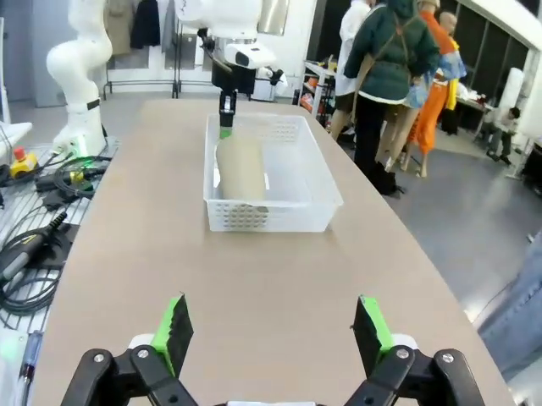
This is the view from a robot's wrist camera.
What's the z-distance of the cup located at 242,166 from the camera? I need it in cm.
48.6 cm
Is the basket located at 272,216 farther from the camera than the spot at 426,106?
nope
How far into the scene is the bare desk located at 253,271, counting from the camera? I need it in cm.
42.6 cm
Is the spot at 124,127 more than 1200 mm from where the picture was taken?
yep
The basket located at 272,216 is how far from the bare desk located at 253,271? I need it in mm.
89 mm
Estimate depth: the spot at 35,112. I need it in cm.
284.3 cm
